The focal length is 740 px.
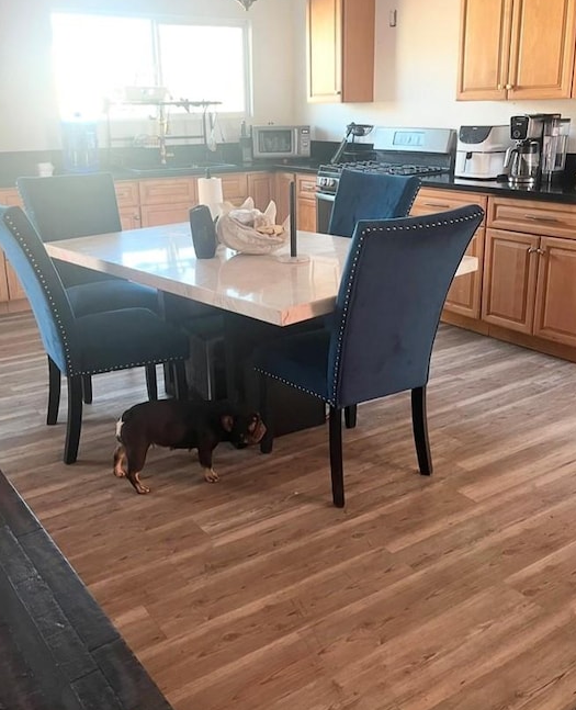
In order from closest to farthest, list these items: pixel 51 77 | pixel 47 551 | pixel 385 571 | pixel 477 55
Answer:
pixel 47 551
pixel 385 571
pixel 477 55
pixel 51 77

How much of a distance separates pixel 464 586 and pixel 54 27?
4701 mm

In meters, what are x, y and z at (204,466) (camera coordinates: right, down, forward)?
(-0.31, 0.41, 2.73)

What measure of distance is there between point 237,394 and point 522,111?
2.67 m

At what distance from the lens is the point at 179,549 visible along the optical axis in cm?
231

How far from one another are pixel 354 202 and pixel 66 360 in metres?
1.54

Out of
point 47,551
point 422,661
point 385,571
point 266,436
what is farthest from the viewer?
point 266,436

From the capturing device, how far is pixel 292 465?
9.32 feet

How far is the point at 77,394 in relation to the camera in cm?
280

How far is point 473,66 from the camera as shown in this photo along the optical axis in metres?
4.31

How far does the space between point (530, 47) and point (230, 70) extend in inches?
107

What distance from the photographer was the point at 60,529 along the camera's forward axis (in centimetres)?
242

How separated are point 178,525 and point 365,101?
4029 mm

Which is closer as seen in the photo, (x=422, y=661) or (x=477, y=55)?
(x=422, y=661)

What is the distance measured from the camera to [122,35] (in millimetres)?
5379

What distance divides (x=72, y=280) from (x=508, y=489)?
7.30 ft

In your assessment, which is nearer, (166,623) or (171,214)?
(166,623)

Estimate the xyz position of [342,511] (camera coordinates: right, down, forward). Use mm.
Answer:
(183, 525, 2498)

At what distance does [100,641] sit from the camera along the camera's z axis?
3.92ft

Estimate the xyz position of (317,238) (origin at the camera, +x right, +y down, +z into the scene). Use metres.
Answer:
(0.13, -0.52, 3.31)

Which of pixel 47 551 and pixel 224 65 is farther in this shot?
pixel 224 65

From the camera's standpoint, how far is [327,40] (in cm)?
539

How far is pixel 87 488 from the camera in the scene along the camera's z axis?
2680 mm
